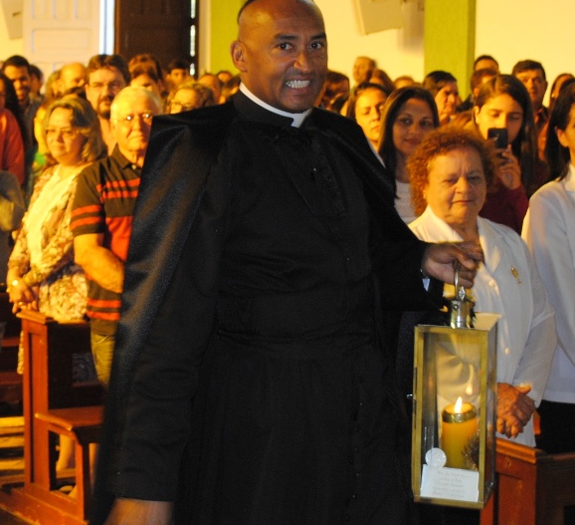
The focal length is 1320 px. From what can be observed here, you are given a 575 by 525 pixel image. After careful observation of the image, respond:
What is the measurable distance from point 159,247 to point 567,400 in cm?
216

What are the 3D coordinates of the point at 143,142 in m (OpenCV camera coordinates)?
(-0.56, -0.47, 5.17)

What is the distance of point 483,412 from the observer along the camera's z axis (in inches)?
110

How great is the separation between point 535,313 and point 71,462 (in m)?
2.72

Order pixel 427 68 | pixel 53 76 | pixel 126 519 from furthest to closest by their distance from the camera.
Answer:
pixel 427 68, pixel 53 76, pixel 126 519

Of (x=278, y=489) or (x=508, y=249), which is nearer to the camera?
(x=278, y=489)

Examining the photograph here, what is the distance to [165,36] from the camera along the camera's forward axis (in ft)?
49.1

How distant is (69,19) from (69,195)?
10562mm

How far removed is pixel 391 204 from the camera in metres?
3.11

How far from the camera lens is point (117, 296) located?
5.17 m

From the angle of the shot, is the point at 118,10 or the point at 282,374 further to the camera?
the point at 118,10

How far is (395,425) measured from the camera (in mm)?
2963

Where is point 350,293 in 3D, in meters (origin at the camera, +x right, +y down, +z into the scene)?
(0.14, 0.07, 2.91)

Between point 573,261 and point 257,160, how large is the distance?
6.14ft

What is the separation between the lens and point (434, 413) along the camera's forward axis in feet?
9.23

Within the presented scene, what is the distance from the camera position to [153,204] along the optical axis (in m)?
2.77

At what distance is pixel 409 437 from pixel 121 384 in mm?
686

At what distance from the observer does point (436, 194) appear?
13.6 ft

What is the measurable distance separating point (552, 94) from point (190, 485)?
6.53 m

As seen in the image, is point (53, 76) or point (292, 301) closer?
point (292, 301)

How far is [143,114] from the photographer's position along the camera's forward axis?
5157 millimetres

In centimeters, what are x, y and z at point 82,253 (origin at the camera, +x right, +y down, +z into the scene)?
(-81, -4, 518)

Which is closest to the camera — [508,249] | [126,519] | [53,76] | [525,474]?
[126,519]
